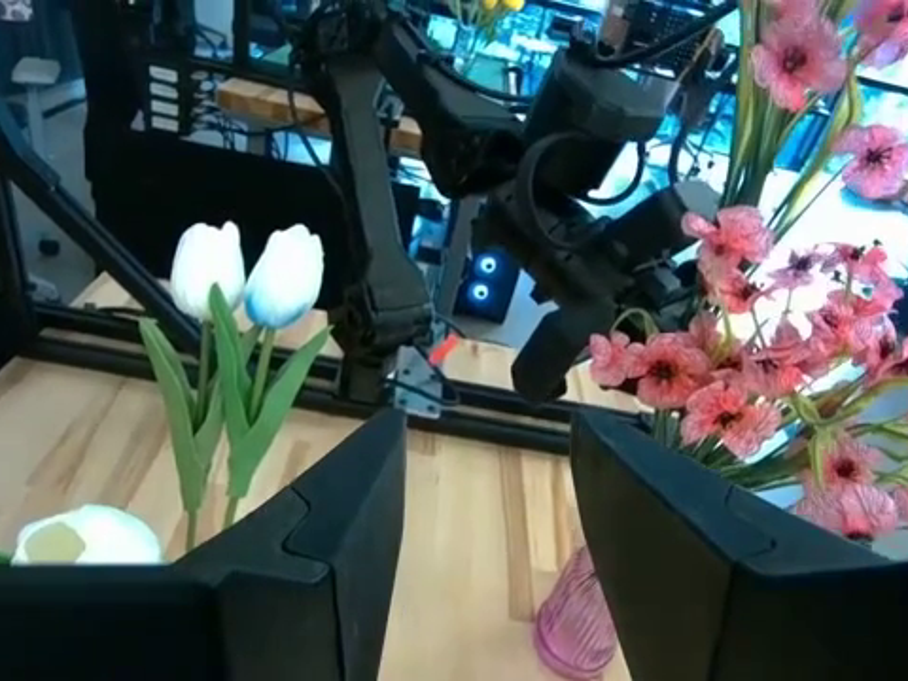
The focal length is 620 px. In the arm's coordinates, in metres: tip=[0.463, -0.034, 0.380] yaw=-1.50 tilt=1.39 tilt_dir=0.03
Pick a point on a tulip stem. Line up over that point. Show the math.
Tulip stem: pixel (269, 331)
Going straight down, the gripper lands: below the picture
Error right in the picture ≈ -0.078 m
Error up in the picture ≈ 0.174 m
Picture right, in the arm's axes = (cos(yaw), sin(yaw)) = (cos(-1.50), sin(-1.50)) = (0.071, -0.997)
Picture up, in the arm's axes = (-sin(yaw), cos(yaw)) = (0.997, 0.071)
Move = error right * picture right + error up * picture up = -0.078 * (0.071, -0.997) + 0.174 * (0.997, 0.071) = (0.168, 0.090) m
New position = tip + move = (0.463, -0.034) + (0.168, 0.090) = (0.631, 0.056) m
Distance to move = sqrt(0.168^2 + 0.090^2) = 0.191 m
Lined up already (within 0.02 m)? 0.191 >= 0.02, so no
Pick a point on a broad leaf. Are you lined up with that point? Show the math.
Broad leaf: pixel (248, 453)
Going straight down, the gripper lands: below the picture
Error right in the picture ≈ -0.079 m
Error up in the picture ≈ 0.152 m
Picture right, in the arm's axes = (cos(yaw), sin(yaw)) = (cos(-1.50), sin(-1.50)) = (0.071, -0.997)
Picture up, in the arm's axes = (-sin(yaw), cos(yaw)) = (0.997, 0.071)
Move = error right * picture right + error up * picture up = -0.079 * (0.071, -0.997) + 0.152 * (0.997, 0.071) = (0.146, 0.090) m
New position = tip + move = (0.463, -0.034) + (0.146, 0.090) = (0.609, 0.056) m
Distance to move = sqrt(0.146^2 + 0.090^2) = 0.172 m
Lined up (within 0.02 m)? 0.172 >= 0.02, so no
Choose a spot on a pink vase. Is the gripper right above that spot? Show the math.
Pink vase: pixel (572, 630)
Going straight down, the gripper lands: below the picture
Error right in the picture ≈ 0.154 m
Error up in the picture ≈ 0.191 m
Picture right, in the arm's axes = (cos(yaw), sin(yaw)) = (cos(-1.50), sin(-1.50)) = (0.071, -0.997)
Picture up, in the arm's axes = (-sin(yaw), cos(yaw)) = (0.997, 0.071)
Move = error right * picture right + error up * picture up = 0.154 * (0.071, -0.997) + 0.191 * (0.997, 0.071) = (0.201, -0.140) m
New position = tip + move = (0.463, -0.034) + (0.201, -0.140) = (0.664, -0.174) m
Distance to move = sqrt(0.201^2 + (-0.140)^2) = 0.245 m
Lined up (within 0.02 m)? 0.245 >= 0.02, so no
